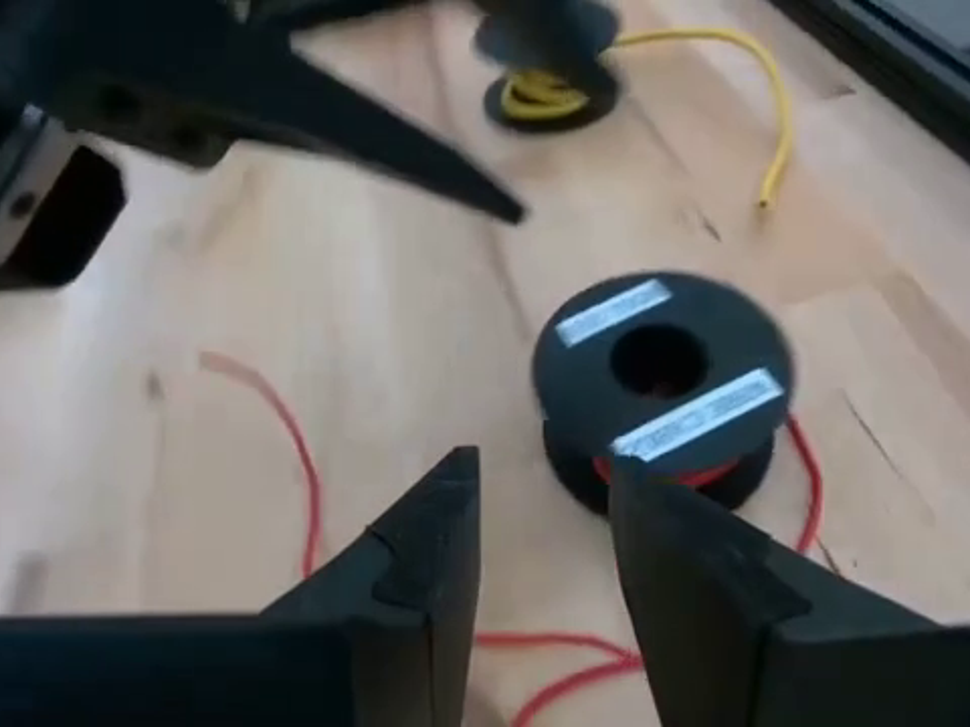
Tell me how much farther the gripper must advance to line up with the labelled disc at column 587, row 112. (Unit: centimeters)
23.6
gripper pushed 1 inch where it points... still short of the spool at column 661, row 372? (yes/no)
yes
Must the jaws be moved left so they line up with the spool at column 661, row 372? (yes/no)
no
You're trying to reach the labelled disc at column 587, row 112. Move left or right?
right
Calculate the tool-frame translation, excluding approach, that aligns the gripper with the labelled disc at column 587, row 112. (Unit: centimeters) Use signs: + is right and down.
[3.6, -6.1]
